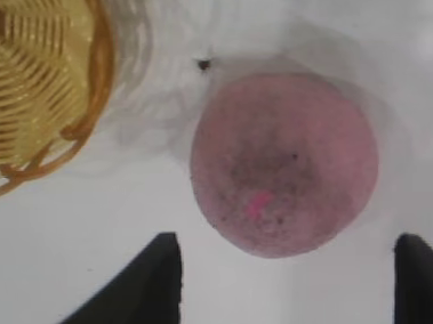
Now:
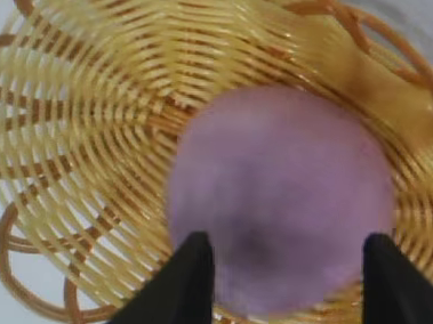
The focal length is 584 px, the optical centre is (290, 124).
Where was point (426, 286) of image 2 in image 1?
on the gripper
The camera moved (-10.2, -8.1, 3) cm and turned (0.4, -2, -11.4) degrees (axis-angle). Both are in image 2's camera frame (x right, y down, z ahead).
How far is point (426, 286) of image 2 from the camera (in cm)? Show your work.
In image 1: it moves with the camera, so can't triangulate
Depth by eye ≈ 9.8 cm
